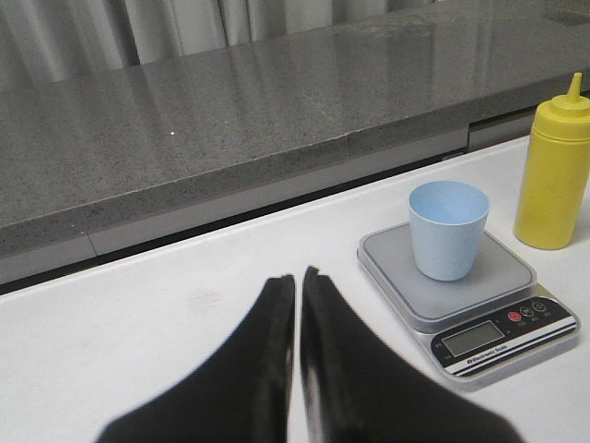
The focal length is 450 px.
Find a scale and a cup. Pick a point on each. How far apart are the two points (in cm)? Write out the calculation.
Scale: at (490, 323), depth ≈ 43.5 cm
Cup: at (449, 209), depth ≈ 47.2 cm
Offset across the image ≈ 11.1 cm
Depth offset = 47.2 - 43.5 = 3.7 cm
Total distance = √(offset across the image² + depth offset²) = √(11.1² + 3.7²) = 11.7 cm
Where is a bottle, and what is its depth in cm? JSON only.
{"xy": [558, 157], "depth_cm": 46.7}
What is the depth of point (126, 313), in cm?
53.2
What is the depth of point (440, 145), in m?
0.728
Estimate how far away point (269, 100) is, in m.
0.793
